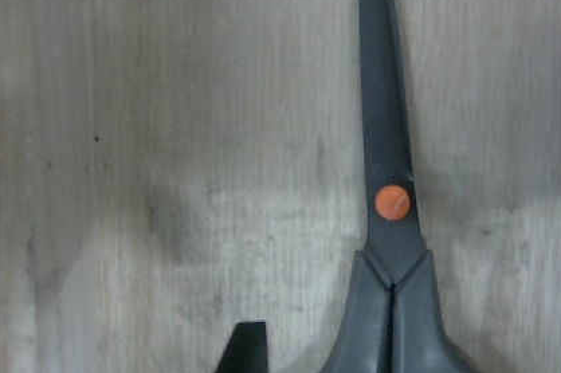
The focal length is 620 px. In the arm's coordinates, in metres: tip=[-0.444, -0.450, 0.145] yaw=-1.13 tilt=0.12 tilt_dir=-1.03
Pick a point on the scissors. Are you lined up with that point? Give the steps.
Scissors: pixel (393, 361)
Where the gripper would land: (402, 317)
Error right in the picture ≈ -0.002 m
Error up in the picture ≈ -0.013 m
Picture right, in the arm's axes = (cos(yaw), sin(yaw)) = (cos(-1.13), sin(-1.13)) = (0.427, -0.904)
Picture up, in the arm's axes = (-sin(yaw), cos(yaw)) = (0.904, 0.427)
Move = error right · picture right + error up · picture up = -0.002 · (0.427, -0.904) + (-0.013) · (0.904, 0.427) = (-0.013, -0.004) m
Goal = tip + move = (-0.444, -0.450) + (-0.013, -0.004) = (-0.457, -0.454) m
Distance to move = √((-0.013)² + (-0.004)²) = 0.014 m
Lined up (within 0.02 m)? 0.014 < 0.02, so yes
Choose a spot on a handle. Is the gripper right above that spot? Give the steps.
Handle: pixel (430, 369)
Where the gripper would land: (402, 317)
Error right in the picture ≈ 0.008 m
Error up in the picture ≈ -0.016 m
Picture right, in the arm's axes = (cos(yaw), sin(yaw)) = (cos(-1.13), sin(-1.13)) = (0.427, -0.904)
Picture up, in the arm's axes = (-sin(yaw), cos(yaw)) = (0.904, 0.427)
Move = error right · picture right + error up · picture up = 0.008 · (0.427, -0.904) + (-0.016) · (0.904, 0.427) = (-0.011, -0.014) m
Goal = tip + move = (-0.444, -0.450) + (-0.011, -0.014) = (-0.455, -0.464) m
Distance to move = √((-0.011)² + (-0.014)²) = 0.018 m
Lined up (within 0.02 m)? 0.018 < 0.02, so yes
